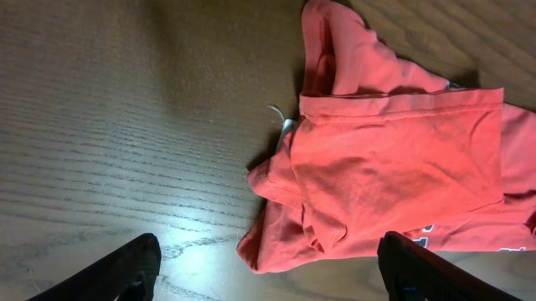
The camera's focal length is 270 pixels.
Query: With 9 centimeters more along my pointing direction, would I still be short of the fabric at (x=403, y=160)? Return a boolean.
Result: true
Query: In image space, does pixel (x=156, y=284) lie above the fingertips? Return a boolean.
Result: false
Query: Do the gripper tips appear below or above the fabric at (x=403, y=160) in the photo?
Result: below
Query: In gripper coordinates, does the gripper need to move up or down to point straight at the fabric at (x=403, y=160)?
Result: down
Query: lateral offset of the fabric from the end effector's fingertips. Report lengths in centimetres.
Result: right: 11.4 centimeters
